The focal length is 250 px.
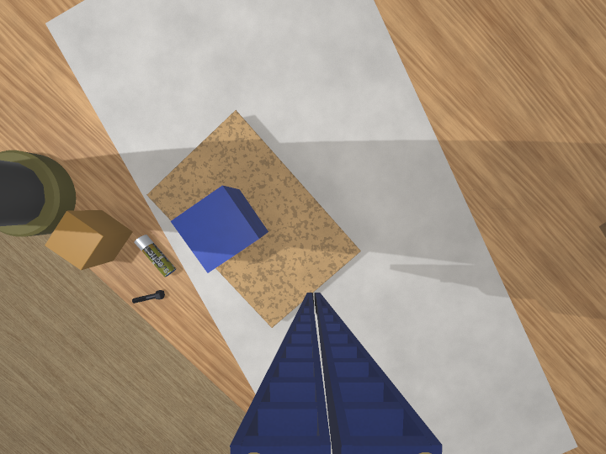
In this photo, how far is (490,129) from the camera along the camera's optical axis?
0.264m

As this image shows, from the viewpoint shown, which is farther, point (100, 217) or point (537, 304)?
point (537, 304)

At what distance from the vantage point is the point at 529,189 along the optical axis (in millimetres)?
269

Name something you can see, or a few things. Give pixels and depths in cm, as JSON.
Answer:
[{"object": "bolt", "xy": [156, 296], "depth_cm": 27.4}, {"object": "battery", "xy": [155, 255], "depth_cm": 26.6}, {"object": "box", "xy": [279, 206], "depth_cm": 24.9}, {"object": "cube", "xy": [88, 238], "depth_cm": 23.6}, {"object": "block", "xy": [219, 226], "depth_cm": 19.9}]

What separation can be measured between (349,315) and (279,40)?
308mm

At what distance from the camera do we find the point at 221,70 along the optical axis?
26.0 cm

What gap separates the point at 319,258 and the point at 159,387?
1.429m

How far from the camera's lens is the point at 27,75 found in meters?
0.263

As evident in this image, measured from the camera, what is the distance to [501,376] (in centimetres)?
28.7

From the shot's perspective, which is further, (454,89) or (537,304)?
(537,304)

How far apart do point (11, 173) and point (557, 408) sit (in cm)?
63.4

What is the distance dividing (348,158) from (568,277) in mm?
284

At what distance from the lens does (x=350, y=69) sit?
0.848 feet

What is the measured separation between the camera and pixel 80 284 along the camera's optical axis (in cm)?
117.5

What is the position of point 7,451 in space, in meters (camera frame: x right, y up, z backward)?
(-1.508, -1.147, -1.256)

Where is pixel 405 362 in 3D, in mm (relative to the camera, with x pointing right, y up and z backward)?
(119, -159, -287)

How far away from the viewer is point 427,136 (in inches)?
10.39
